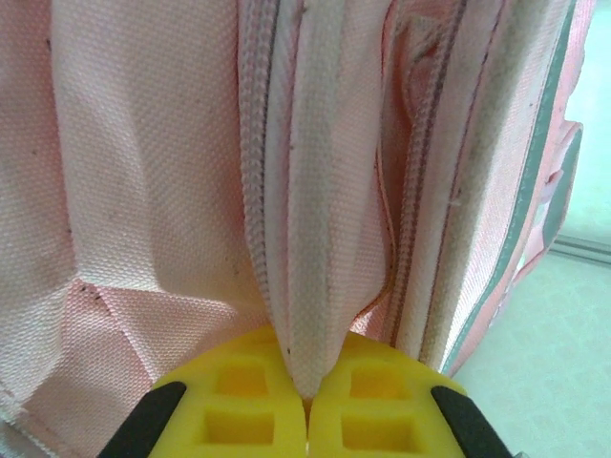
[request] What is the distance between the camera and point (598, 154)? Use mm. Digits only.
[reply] 553
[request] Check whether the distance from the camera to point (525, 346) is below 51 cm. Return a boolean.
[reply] False
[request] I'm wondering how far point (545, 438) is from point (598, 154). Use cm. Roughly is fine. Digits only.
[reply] 48
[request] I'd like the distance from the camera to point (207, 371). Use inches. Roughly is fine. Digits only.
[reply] 3
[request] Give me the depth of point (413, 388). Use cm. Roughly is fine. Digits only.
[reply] 6
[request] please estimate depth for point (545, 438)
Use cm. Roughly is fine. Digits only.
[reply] 64
